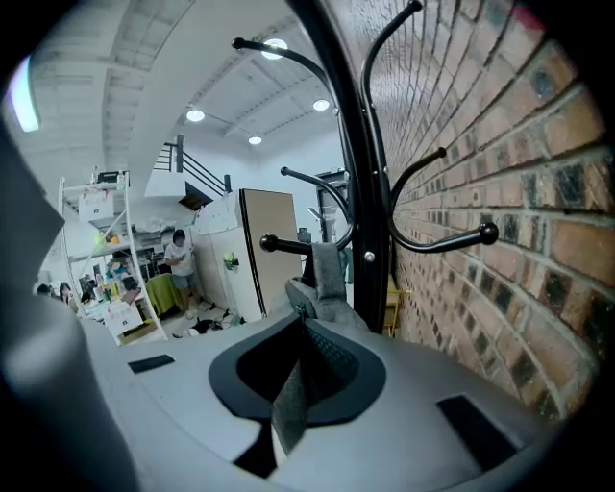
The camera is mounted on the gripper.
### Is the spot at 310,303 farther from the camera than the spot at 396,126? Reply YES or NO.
NO

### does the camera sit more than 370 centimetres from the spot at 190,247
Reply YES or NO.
NO

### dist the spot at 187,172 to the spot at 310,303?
455 centimetres

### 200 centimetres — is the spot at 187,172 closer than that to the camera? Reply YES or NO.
NO

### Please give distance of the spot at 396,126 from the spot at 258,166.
552 centimetres

